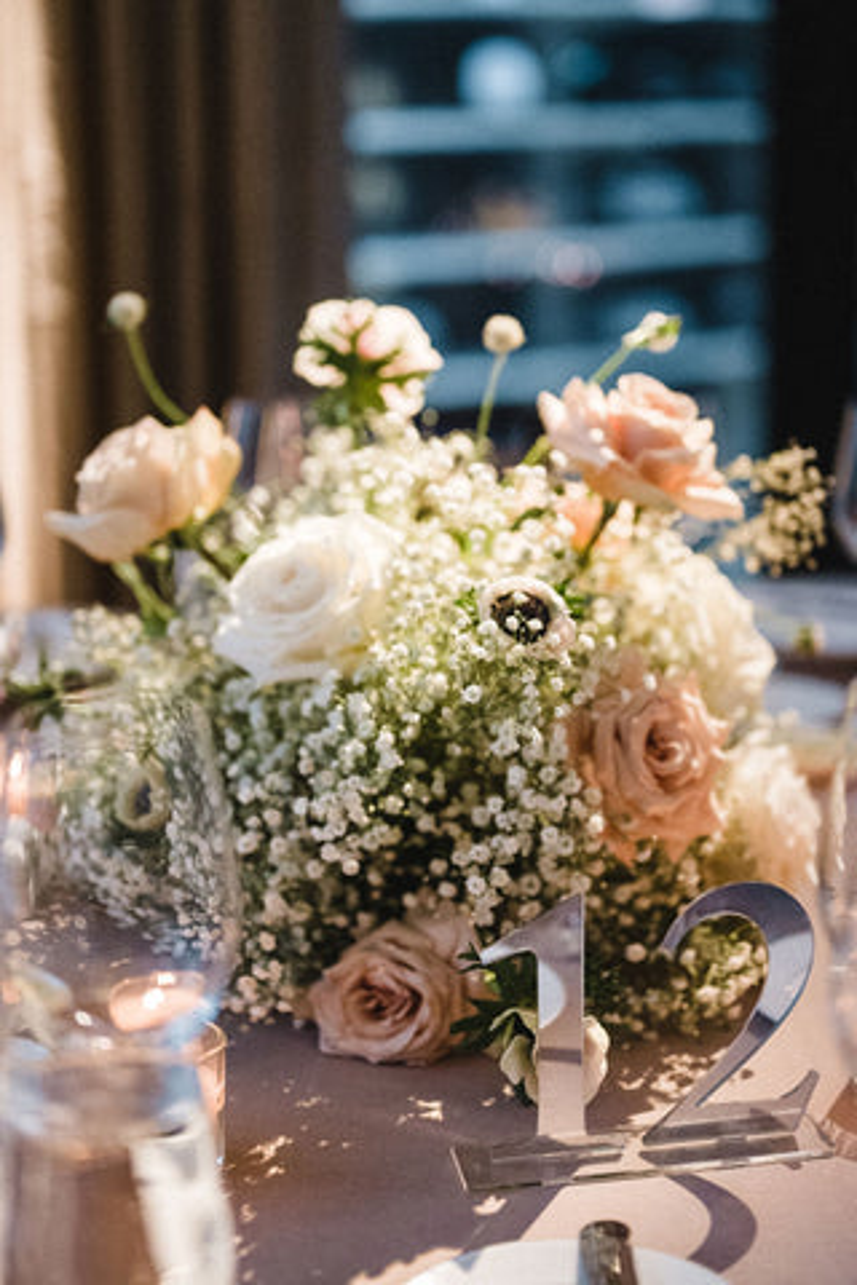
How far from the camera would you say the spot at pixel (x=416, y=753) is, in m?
approximately 0.802 m
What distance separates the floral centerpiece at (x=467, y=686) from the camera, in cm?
approximately 78.5 cm
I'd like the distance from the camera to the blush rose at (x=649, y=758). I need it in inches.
approximately 30.6 in
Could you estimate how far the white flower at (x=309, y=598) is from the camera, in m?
approximately 0.795 m
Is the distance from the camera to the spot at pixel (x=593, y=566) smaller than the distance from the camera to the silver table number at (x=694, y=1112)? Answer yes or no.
no
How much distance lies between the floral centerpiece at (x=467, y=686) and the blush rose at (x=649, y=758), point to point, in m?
approximately 0.065 m
